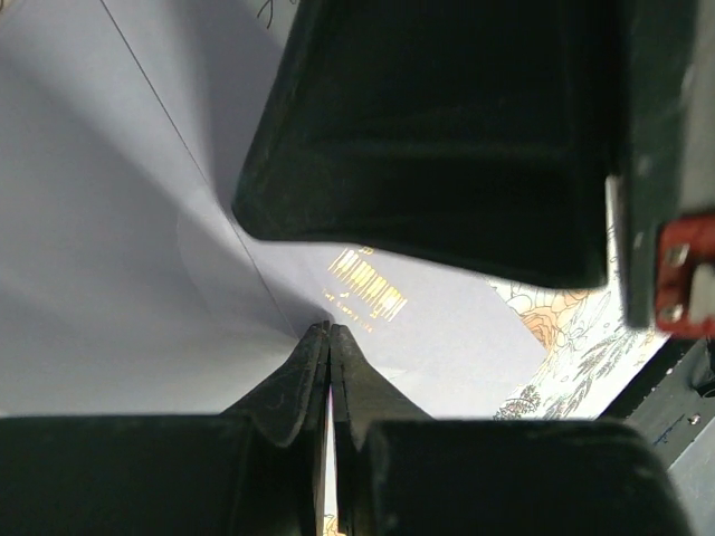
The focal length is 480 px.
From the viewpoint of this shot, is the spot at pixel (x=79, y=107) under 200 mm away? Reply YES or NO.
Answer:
YES.
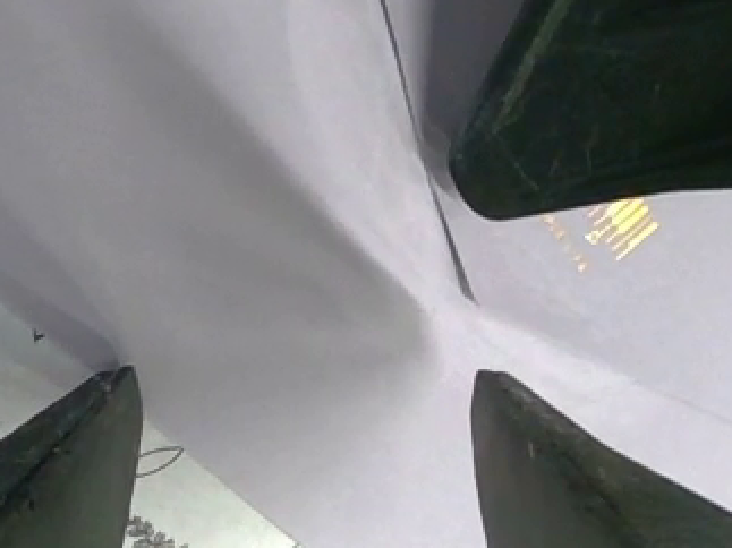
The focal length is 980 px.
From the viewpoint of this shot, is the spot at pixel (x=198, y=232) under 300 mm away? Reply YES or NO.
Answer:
YES.
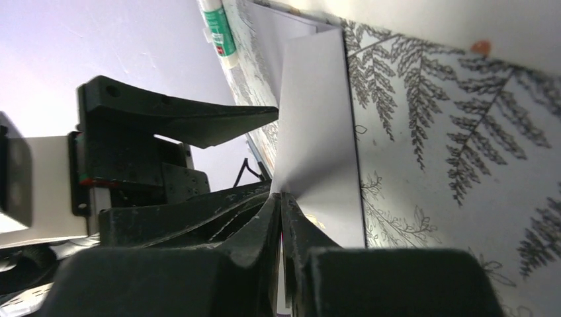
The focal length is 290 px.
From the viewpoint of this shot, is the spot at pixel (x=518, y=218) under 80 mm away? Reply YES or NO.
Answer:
YES.
